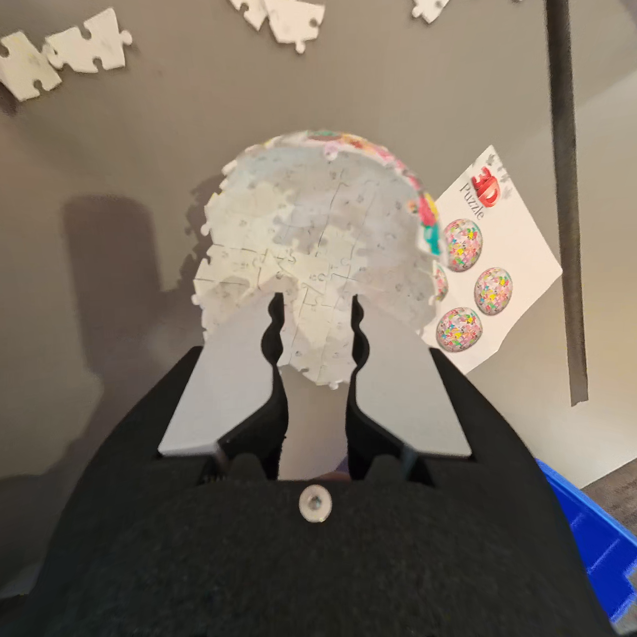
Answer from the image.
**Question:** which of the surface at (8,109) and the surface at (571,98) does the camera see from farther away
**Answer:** surface at (571,98)

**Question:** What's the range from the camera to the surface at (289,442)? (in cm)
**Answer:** 24.1

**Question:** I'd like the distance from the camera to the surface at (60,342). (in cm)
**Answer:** 18.4

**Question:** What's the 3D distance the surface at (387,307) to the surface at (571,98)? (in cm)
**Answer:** 26.9

